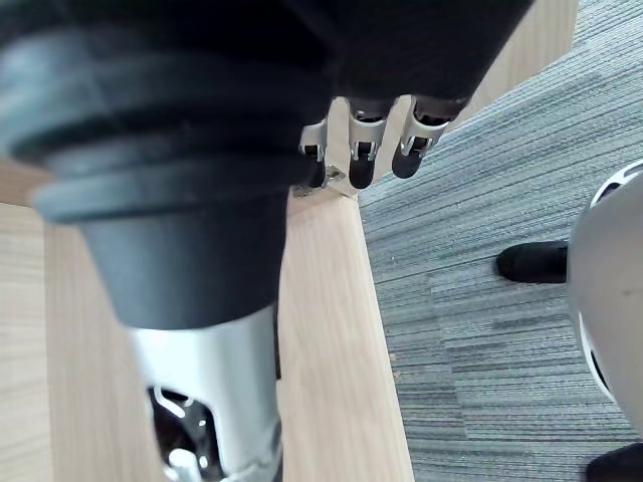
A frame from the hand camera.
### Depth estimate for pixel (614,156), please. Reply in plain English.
Pixel (614,156) sits about 46.7 cm away.

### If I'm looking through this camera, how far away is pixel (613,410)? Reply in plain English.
I'd estimate 44.3 cm.

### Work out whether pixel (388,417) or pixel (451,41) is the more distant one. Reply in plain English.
Probably pixel (388,417).

